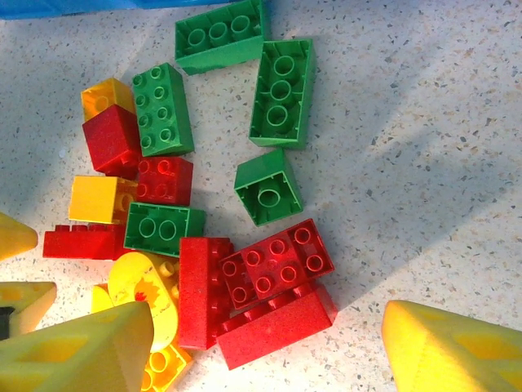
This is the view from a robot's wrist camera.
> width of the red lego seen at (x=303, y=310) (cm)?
Just about 2.4cm.
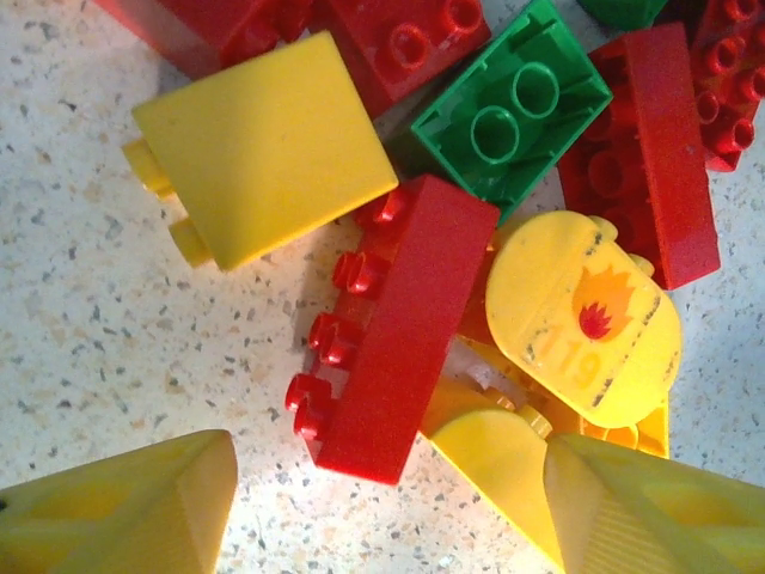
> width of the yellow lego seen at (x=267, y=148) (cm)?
Just about 4.1cm.
